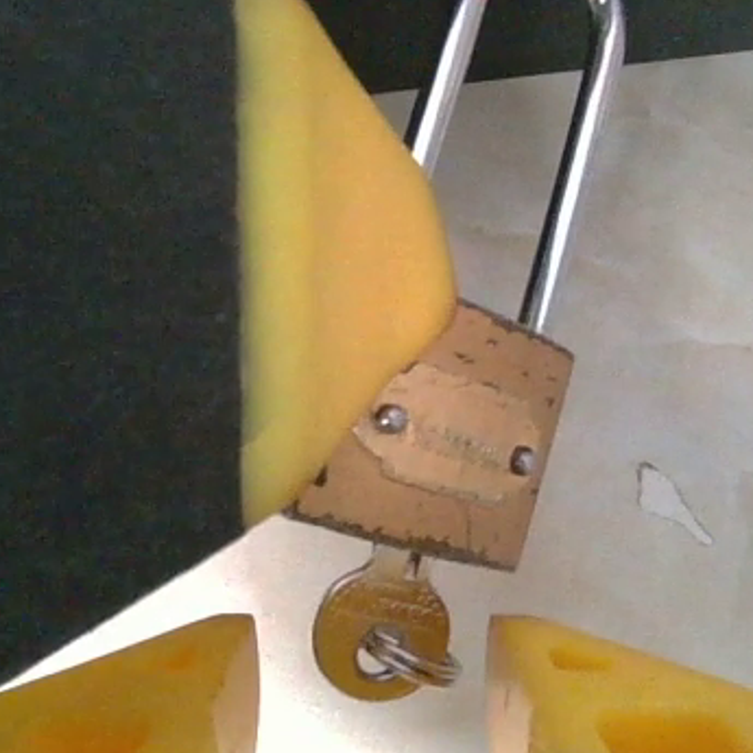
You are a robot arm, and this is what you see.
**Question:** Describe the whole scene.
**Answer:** A worn, brownish padlock with a long shiny shackle lies on a pale, marked surface, with a round-headed key and a small ring at its lower end. A large dark shape with a yellow edge fills much of the left side and covers part of the lock. Two yellow gripper fingers reach in from the bottom corners, and a dark area runs along the top.

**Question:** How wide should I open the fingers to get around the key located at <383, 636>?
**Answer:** I'd estimate 1.4 cm.

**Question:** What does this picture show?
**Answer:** A worn padlock with a key in it lies on a pale surface, partly hidden behind a yellow object, with yellow gripper fingers at the bottom edge.

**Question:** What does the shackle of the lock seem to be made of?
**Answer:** It seems to be made of shiny, silvery metal.

